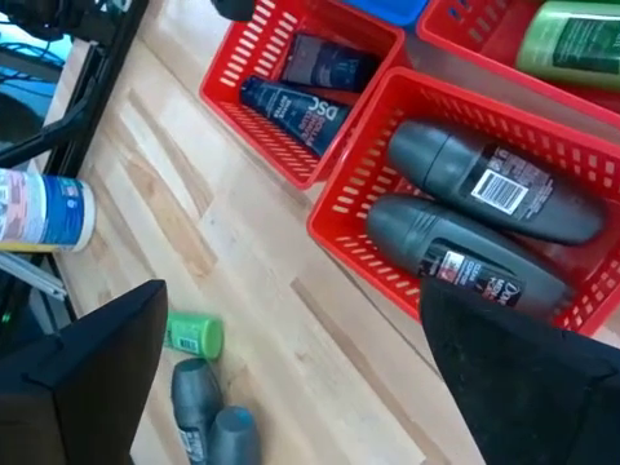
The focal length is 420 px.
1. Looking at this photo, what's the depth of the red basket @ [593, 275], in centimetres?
21.3
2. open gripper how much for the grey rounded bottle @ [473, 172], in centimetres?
4.0
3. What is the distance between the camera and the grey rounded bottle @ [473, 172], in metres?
0.221
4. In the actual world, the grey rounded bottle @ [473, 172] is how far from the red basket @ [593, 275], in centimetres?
8.0
